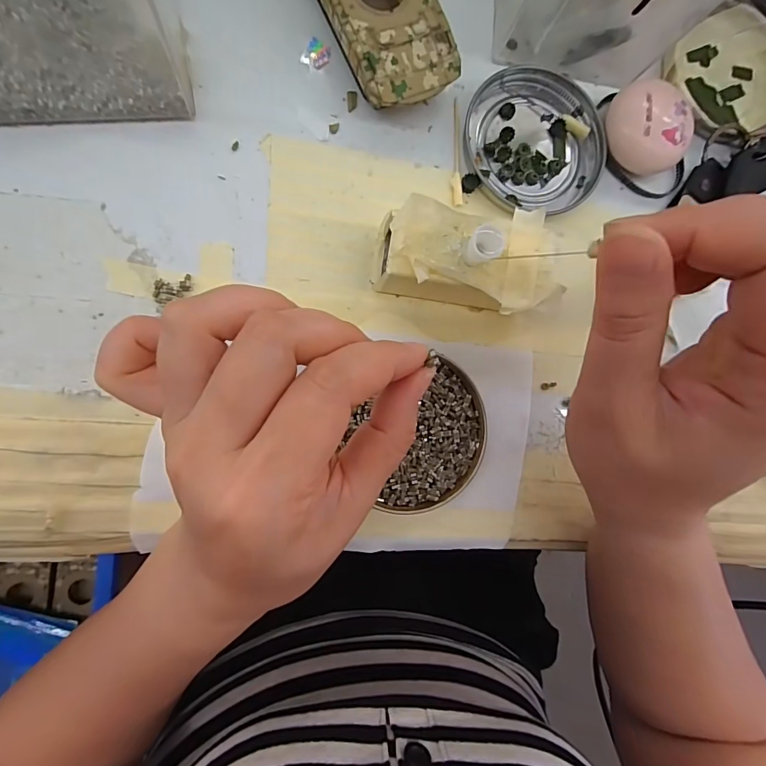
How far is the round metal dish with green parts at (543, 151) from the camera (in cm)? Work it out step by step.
Edges: (530, 66), (530, 210)
Actual span ≈ 7.8 cm
Apparent span = 210 - 66 = 144 px
Focal length ≈ 420 px
Distance = focal length · actual span / apparent span = 420 · 7.8 / 144 = 22.8 cm
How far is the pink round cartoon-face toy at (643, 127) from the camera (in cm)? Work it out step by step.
Edges: (649, 79), (649, 176)
Actual span ≈ 5.4 cm
Apparent span = 176 - 79 = 97 px
Distance = focal length · actual span / apparent span = 420 · 5.4 / 97 = 23.4 cm
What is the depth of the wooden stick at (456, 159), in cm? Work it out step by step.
Edges: (454, 99), (458, 206)
Actual span ≈ 5.7 cm
Apparent span = √((458 - 454)² + (206 - 99)²) = 107 px
Distance = focal length · actual span / apparent span = 420 · 5.7 / 107 = 22.4 cm
